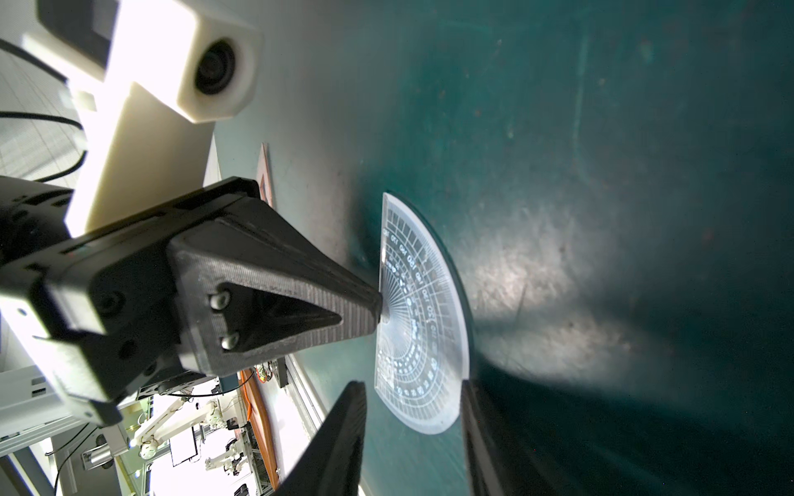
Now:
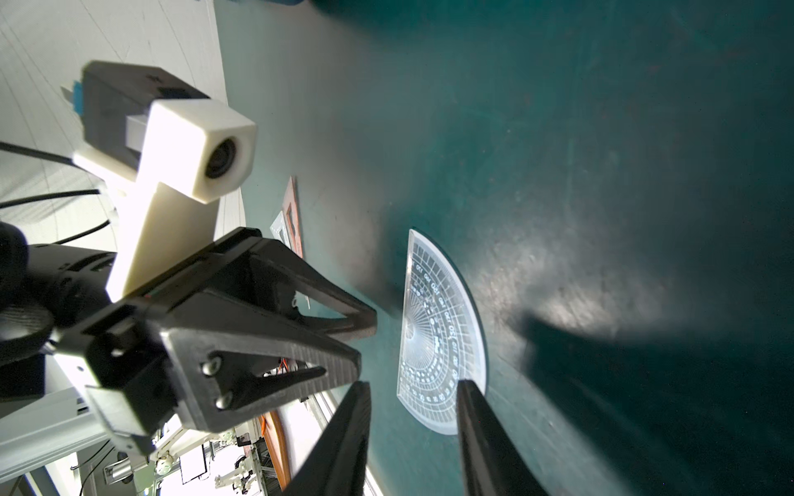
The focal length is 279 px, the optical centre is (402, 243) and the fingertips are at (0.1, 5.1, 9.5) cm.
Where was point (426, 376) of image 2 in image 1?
[403, 365]
